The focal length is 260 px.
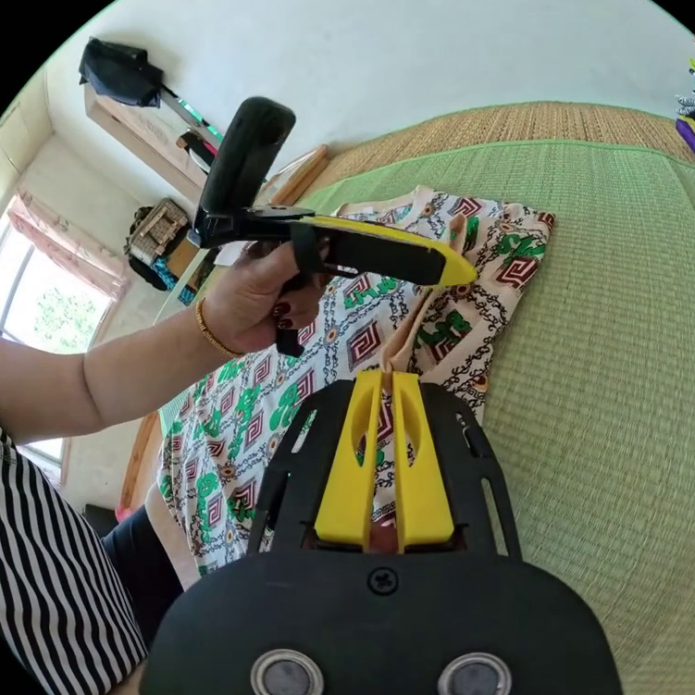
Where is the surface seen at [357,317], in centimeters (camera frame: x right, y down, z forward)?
(1.0, -3.0, 26.6)

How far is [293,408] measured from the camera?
0.842ft

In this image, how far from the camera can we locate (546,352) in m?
0.135

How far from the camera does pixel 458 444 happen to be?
0.075 metres

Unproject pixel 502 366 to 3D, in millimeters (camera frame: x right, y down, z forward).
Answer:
(101, 11, 150)

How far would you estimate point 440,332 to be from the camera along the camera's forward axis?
7.28 inches

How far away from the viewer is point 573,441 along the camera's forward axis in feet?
0.329

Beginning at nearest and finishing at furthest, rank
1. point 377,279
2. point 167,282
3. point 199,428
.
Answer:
1. point 377,279
2. point 199,428
3. point 167,282

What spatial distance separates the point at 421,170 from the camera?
0.359 meters

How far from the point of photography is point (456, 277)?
15.6 centimetres

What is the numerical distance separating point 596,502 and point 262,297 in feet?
0.777

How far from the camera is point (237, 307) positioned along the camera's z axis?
178 millimetres

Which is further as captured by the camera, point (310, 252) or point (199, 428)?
point (199, 428)

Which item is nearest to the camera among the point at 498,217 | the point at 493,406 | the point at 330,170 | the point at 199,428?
the point at 493,406

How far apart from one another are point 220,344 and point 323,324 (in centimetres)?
12.6

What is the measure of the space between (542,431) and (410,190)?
36.3cm

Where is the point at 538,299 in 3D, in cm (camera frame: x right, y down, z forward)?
(13.6, -3.9, 15.5)

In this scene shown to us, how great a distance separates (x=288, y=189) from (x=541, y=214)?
685mm

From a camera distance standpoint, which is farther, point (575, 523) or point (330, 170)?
point (330, 170)

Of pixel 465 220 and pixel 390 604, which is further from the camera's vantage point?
pixel 465 220

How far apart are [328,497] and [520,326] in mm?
166

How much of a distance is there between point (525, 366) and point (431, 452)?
0.112 meters

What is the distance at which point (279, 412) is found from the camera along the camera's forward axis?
0.883ft
